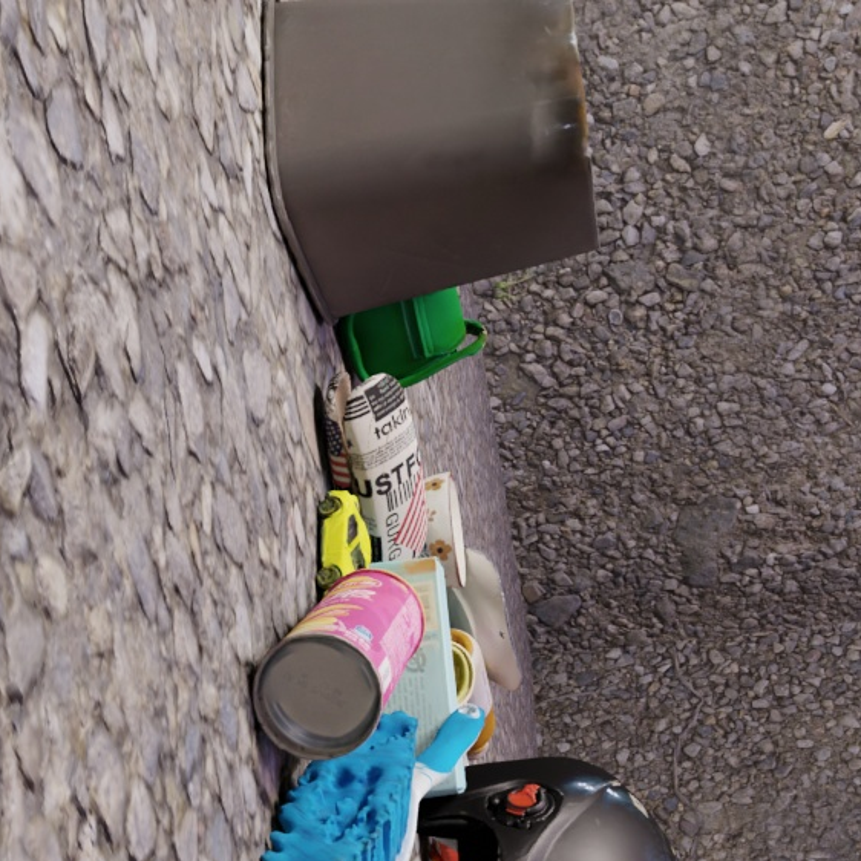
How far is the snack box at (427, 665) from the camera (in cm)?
102.6
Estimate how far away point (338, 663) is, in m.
0.79
